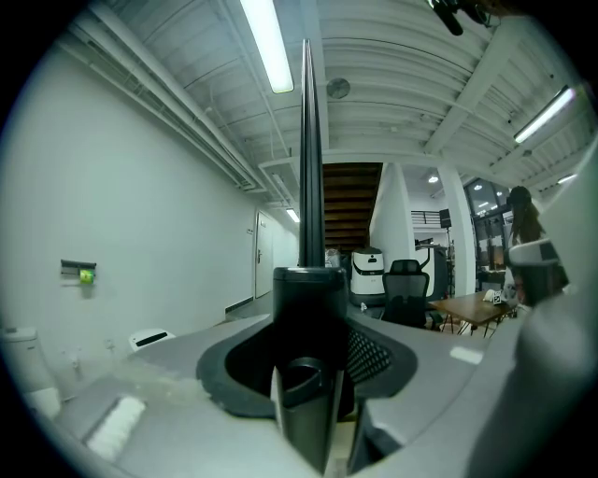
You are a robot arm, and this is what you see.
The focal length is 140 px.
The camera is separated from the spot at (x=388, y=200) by 81.1 inches.
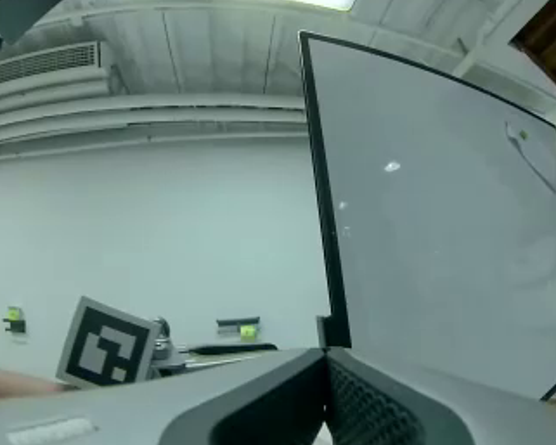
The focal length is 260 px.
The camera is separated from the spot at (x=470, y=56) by 49.0 inches.
